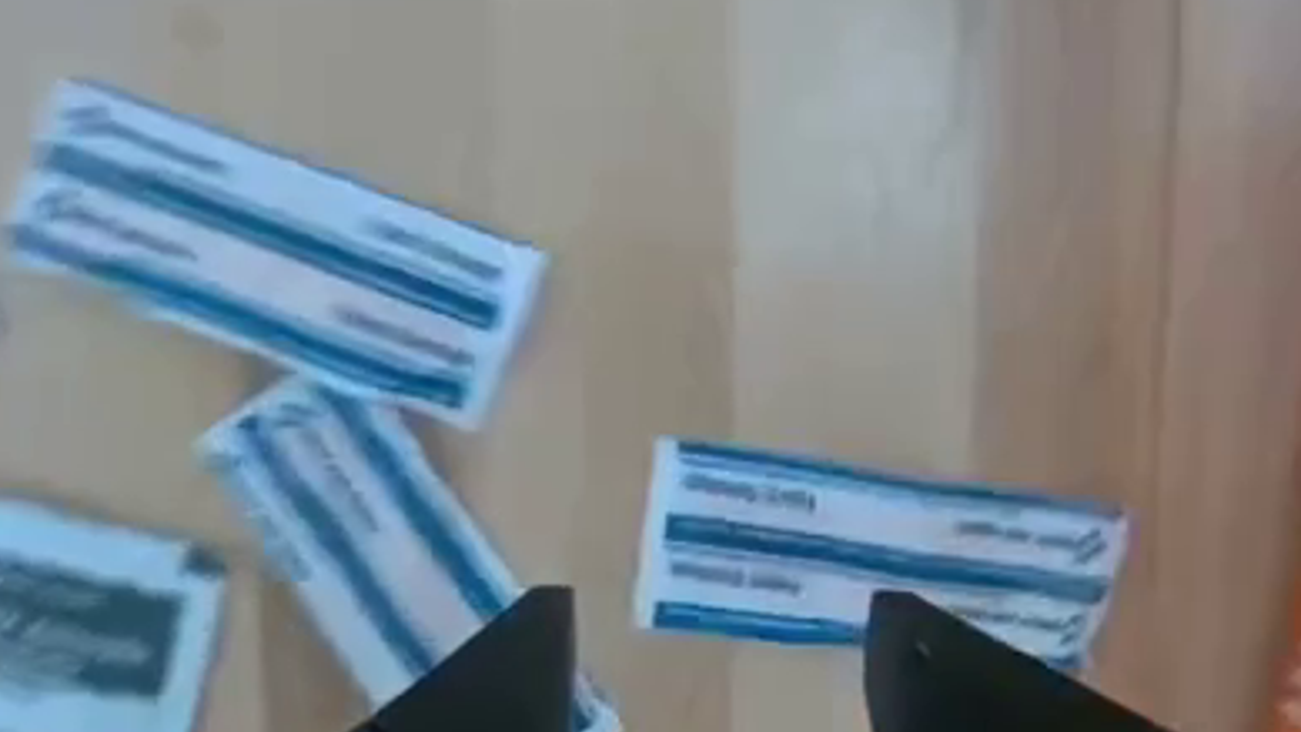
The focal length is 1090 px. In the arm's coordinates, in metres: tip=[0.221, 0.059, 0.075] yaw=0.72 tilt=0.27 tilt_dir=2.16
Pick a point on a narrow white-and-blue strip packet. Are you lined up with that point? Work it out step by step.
Narrow white-and-blue strip packet: pixel (376, 543)
Going straight down, the gripper lands at: (663, 506)
Gap right in the image ≈ -0.051 m
Gap up in the image ≈ -0.006 m
Image right, in the arm's axes = (cos(yaw), sin(yaw)) = (cos(0.72), sin(0.72)) = (0.752, 0.659)
Image up, in the arm's axes = (-sin(yaw), cos(yaw)) = (-0.659, 0.752)
Move = gap right × image right + gap up × image up = -0.051 × (0.752, 0.659) + (-0.006) × (-0.659, 0.752) = (-0.034, -0.038) m
New position = tip + move = (0.221, 0.059) + (-0.034, -0.038) = (0.187, 0.021) m
Distance to move = √((-0.034)² + (-0.038)²) = 0.051 m
Lined up (within 0.02 m)? 0.051 ≥ 0.02, so no
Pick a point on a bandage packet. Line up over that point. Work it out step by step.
Bandage packet: pixel (265, 255)
Going straight down, the gripper lands at: (663, 506)
Gap right in the image ≈ -0.068 m
Gap up in the image ≈ 0.044 m
Image right, in the arm's axes = (cos(yaw), sin(yaw)) = (cos(0.72), sin(0.72)) = (0.752, 0.659)
Image up, in the arm's axes = (-sin(yaw), cos(yaw)) = (-0.659, 0.752)
Move = gap right × image right + gap up × image up = -0.068 × (0.752, 0.659) + 0.044 × (-0.659, 0.752) = (-0.080, -0.012) m
New position = tip + move = (0.221, 0.059) + (-0.080, -0.012) = (0.141, 0.047) m
Distance to move = √((-0.080)² + (-0.012)²) = 0.081 m
Lined up before moving (within 0.02 m)? 0.081 ≥ 0.02, so no
